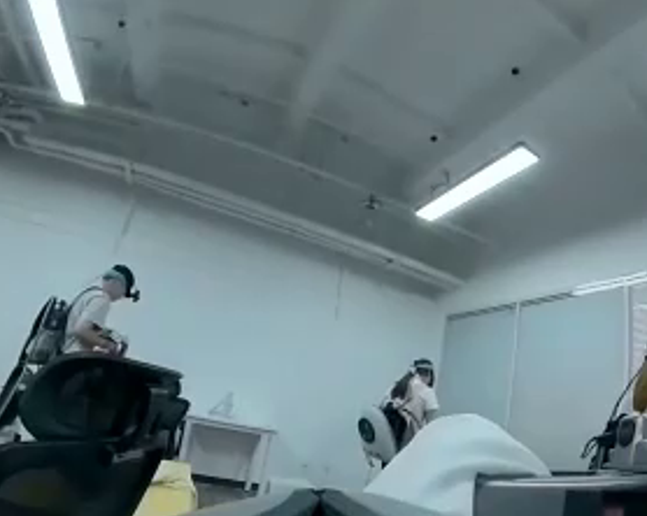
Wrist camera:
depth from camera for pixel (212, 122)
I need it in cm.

Approximately 397.3 cm.

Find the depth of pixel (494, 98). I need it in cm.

Approximately 299.4 cm.

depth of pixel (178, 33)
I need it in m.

Approximately 2.881 m.

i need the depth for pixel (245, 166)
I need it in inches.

Approximately 161.8 in.

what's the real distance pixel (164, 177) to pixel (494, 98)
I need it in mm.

Approximately 3159 mm.

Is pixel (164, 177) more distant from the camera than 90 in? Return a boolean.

True

